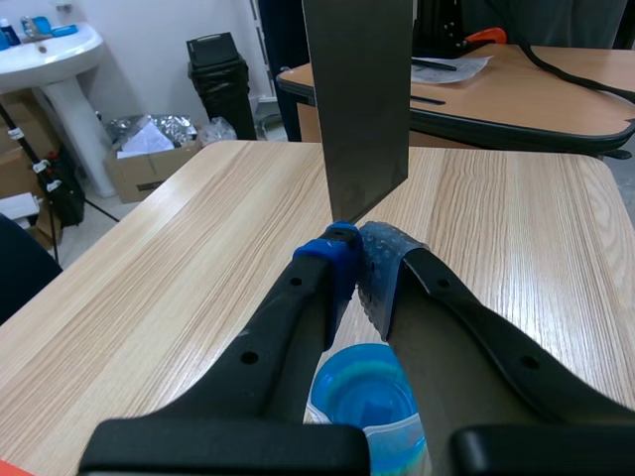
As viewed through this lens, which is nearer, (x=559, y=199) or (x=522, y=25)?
(x=559, y=199)

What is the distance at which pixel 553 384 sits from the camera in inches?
2.44

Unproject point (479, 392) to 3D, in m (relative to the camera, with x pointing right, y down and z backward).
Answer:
(0.029, 0.027, -0.071)

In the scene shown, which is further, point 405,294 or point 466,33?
point 466,33

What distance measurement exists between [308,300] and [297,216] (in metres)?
0.399

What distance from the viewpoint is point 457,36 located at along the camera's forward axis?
0.910 meters

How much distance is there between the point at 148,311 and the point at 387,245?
0.342 m

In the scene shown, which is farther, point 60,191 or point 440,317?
point 60,191

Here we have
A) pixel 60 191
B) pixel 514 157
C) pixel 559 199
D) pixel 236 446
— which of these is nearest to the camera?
pixel 236 446

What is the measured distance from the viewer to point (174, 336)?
0.359m

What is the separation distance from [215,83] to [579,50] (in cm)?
175.3

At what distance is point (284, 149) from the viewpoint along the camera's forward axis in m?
0.632

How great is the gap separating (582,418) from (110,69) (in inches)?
99.93

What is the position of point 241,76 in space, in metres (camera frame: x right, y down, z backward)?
(-0.427, -0.911, -2.101)

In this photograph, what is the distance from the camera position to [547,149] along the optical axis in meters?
0.535

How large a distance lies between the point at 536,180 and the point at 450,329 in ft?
1.553

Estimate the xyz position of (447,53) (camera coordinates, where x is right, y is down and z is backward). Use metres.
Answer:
(0.282, -0.427, -0.859)

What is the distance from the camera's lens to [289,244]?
442 millimetres

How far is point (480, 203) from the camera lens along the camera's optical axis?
456 millimetres

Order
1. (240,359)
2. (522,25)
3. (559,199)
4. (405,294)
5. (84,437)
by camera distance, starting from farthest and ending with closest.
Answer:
(522,25) > (559,199) > (84,437) > (405,294) > (240,359)

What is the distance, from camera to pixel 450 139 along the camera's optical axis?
625 millimetres

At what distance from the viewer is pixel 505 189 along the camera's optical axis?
0.473 metres

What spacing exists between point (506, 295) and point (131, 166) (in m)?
1.996
